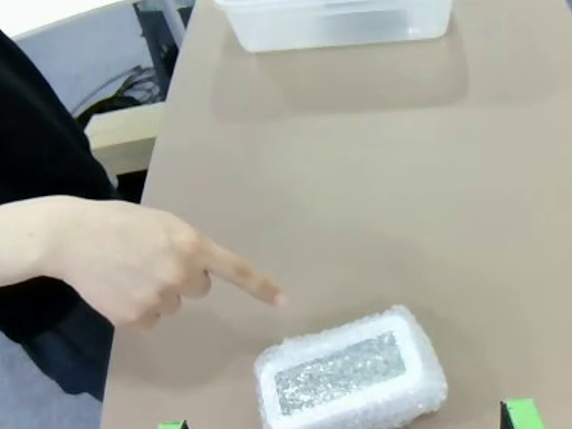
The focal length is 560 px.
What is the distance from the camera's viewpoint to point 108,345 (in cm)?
84.5

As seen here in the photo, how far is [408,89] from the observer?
0.690 m

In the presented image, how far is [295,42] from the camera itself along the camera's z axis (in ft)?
2.491

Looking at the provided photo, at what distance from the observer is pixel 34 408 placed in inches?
62.29

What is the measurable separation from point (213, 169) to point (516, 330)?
1.286 ft

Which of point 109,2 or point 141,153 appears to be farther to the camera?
point 141,153

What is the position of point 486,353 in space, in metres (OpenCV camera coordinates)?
(0.185, 0.127, 0.480)

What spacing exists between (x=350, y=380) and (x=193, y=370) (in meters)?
0.177

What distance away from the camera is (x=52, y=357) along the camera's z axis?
80.7cm

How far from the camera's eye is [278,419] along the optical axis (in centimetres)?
43.1

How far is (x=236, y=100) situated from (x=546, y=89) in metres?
0.405

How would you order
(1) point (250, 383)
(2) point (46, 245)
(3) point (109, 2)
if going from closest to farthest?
(2) point (46, 245), (1) point (250, 383), (3) point (109, 2)

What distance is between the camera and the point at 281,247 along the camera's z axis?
0.591m

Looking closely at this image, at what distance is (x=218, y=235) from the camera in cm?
61.5

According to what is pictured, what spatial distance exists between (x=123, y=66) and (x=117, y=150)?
2.342 ft

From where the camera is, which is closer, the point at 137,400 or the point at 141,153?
the point at 137,400

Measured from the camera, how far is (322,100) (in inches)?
27.73

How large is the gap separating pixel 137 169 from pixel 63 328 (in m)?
1.064

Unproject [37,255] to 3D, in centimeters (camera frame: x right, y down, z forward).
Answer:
(-18.7, 2.7, 39.0)

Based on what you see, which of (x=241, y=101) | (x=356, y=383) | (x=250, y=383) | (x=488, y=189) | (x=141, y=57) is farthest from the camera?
(x=141, y=57)

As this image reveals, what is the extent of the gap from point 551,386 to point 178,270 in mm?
341

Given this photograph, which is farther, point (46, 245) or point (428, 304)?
point (428, 304)

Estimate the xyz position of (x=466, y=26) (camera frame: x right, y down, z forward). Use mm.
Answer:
(253, -275, 744)
